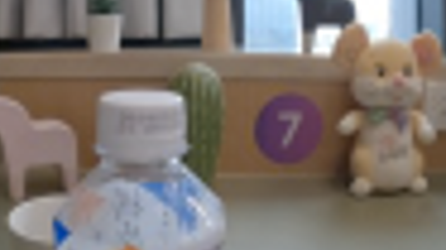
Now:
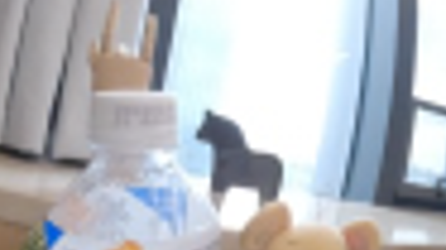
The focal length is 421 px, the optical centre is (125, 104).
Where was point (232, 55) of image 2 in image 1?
out of view
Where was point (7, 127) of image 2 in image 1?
[121, 22]
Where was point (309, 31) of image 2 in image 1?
out of view
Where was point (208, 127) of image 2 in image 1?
out of view
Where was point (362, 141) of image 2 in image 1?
out of view
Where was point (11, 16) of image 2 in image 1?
out of view
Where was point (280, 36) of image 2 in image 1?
out of view
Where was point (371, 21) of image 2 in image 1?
out of view
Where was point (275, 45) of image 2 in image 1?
out of view
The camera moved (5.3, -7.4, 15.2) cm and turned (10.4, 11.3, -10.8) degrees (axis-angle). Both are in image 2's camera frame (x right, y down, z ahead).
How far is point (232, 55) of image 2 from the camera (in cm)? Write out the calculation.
Same point in image 1: out of view, so can't triangulate
Depth by eye ≈ 114.5 cm
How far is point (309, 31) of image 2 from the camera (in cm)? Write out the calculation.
Same point in image 1: out of view, so can't triangulate
Depth by eye ≈ 118.9 cm
